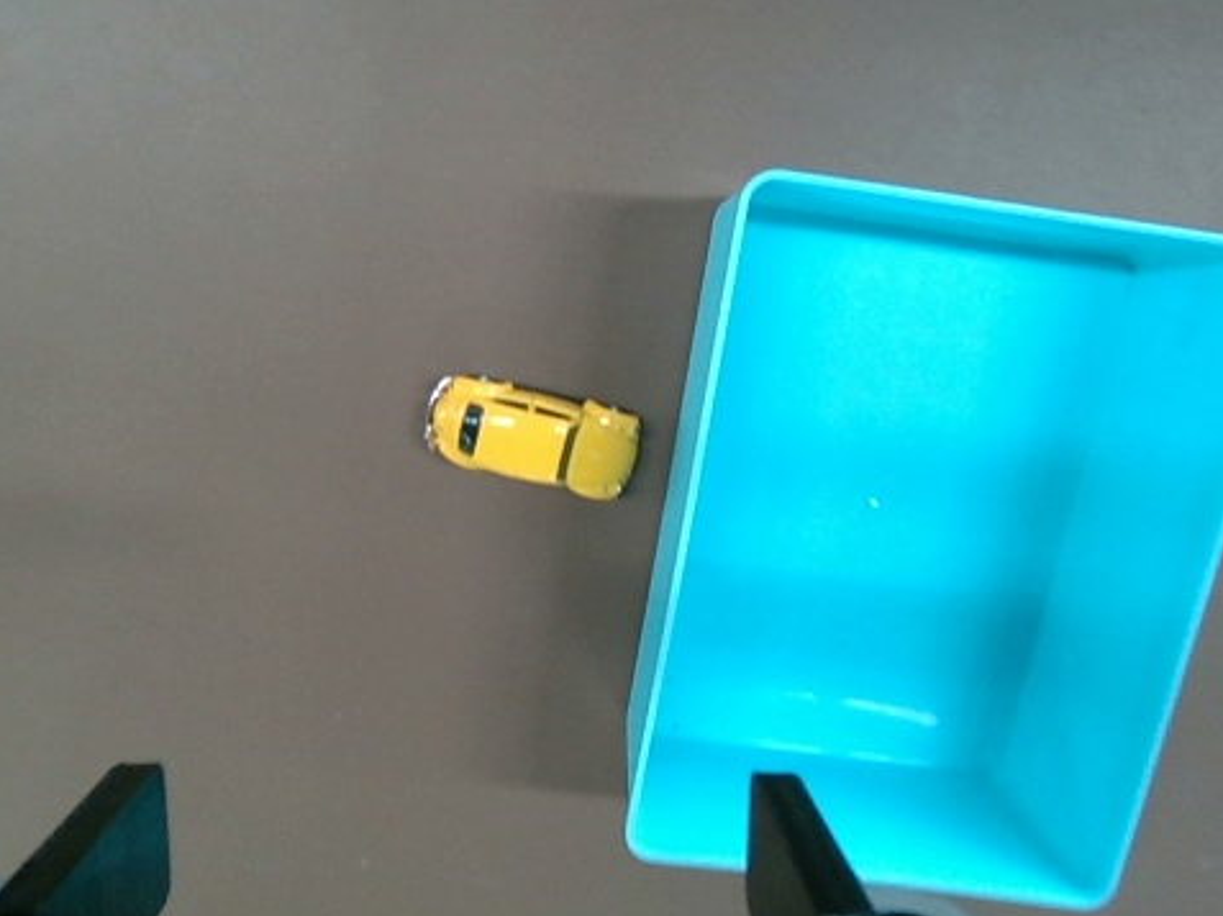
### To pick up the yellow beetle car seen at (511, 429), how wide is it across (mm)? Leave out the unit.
44

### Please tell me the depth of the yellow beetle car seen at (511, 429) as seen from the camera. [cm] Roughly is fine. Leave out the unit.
49

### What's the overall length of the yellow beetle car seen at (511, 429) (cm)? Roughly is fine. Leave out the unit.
11

